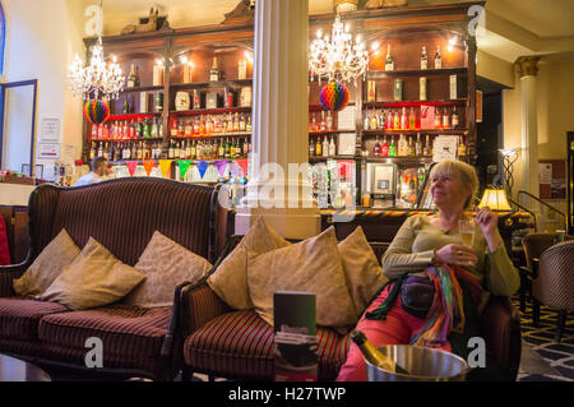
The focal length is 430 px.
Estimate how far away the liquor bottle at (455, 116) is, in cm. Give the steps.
Endpoints: (454, 106), (454, 129)
Physical size ≈ 30.9 cm
Size in the image = 129 - 106 = 23 px
Depth = focal length · physical size / size in the image = 430 · 30.9 / 23 = 577.7 cm
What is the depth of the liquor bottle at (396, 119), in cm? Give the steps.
Endpoints: (396, 110), (396, 130)
Physical size ≈ 28.5 cm
Size in the image = 130 - 110 = 20 px
Depth = focal length · physical size / size in the image = 430 · 28.5 / 20 = 612.8 cm
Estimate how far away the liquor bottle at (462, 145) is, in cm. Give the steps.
Endpoints: (462, 135), (461, 157)
Physical size ≈ 30.5 cm
Size in the image = √((462 - 461)² + (157 - 135)²) = 22 px
Depth = focal length · physical size / size in the image = 430 · 30.5 / 22 = 596.1 cm
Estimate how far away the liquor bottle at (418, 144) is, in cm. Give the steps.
Endpoints: (418, 132), (418, 156)
Physical size ≈ 33.2 cm
Size in the image = 156 - 132 = 24 px
Depth = focal length · physical size / size in the image = 430 · 33.2 / 24 = 594.8 cm
